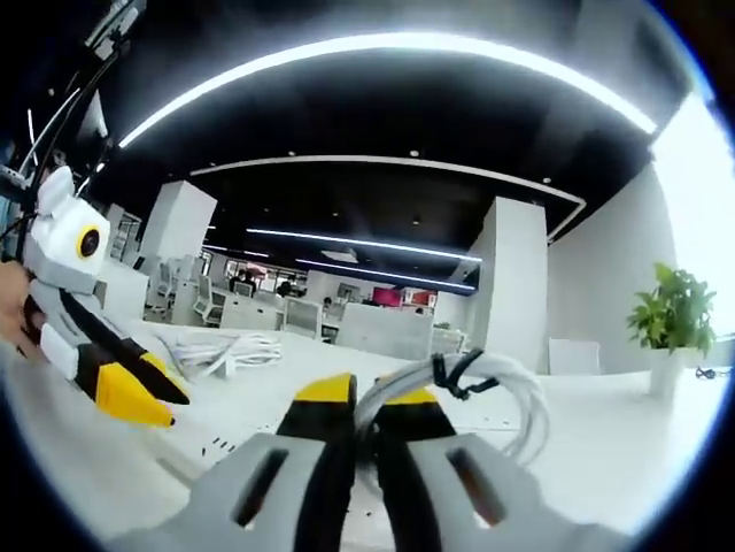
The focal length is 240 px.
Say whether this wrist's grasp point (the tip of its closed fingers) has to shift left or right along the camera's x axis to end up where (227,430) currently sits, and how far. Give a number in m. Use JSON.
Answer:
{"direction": "left", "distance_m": 0.138}

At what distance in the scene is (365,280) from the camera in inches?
196.64

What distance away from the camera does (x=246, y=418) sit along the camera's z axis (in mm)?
201

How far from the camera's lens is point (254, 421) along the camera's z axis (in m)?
0.20

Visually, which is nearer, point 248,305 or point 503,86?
point 503,86

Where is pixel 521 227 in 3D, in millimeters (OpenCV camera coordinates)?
(1894, -581, 2486)

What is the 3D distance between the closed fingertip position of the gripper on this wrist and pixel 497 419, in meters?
0.33

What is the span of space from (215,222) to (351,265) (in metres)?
3.36

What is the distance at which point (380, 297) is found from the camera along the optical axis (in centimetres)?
486.7

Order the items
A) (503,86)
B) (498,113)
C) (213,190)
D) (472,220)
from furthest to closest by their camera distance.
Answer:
(213,190) > (472,220) > (498,113) > (503,86)

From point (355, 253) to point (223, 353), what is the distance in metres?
4.58

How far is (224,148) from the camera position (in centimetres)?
279.7

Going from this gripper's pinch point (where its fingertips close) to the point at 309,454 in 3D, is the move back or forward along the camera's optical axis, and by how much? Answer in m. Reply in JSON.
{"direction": "back", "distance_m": 0.075}

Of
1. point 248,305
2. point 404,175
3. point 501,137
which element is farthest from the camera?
point 404,175

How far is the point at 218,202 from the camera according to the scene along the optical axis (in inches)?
173.59

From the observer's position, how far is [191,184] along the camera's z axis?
349.7 centimetres

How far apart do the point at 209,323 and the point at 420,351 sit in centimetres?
285.6

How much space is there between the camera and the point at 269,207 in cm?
439.4

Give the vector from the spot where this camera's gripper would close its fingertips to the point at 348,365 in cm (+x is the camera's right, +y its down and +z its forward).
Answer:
(-6.0, 18.9, 49.8)

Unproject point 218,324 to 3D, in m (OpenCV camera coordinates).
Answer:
(-1.942, 0.658, 2.720)

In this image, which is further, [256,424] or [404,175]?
[404,175]

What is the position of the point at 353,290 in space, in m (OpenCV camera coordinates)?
(-0.264, 0.303, 4.732)

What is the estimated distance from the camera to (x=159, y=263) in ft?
9.66

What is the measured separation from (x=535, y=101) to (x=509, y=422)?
7.804 feet

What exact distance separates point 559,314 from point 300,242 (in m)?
4.79

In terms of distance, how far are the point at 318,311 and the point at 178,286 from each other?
251.7cm

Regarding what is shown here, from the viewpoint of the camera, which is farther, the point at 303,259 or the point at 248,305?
the point at 303,259
